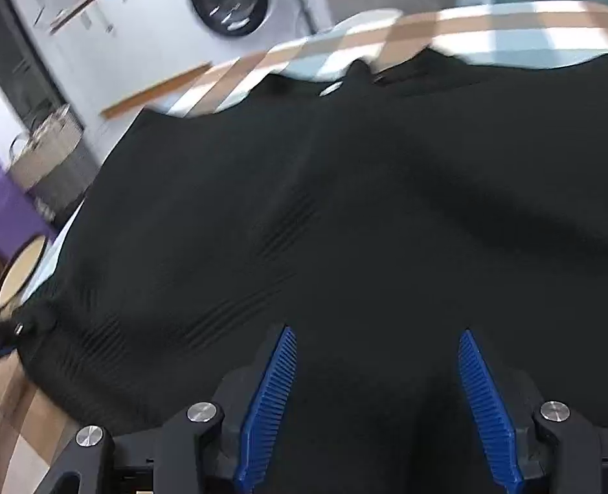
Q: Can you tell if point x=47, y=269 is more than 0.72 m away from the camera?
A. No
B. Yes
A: A. No
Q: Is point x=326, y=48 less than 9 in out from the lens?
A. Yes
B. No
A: B. No
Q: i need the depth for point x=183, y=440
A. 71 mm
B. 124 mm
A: A. 71 mm
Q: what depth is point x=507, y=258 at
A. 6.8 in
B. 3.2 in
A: A. 6.8 in
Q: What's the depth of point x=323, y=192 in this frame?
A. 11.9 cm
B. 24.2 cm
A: B. 24.2 cm
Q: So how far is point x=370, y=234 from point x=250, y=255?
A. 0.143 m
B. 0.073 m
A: B. 0.073 m
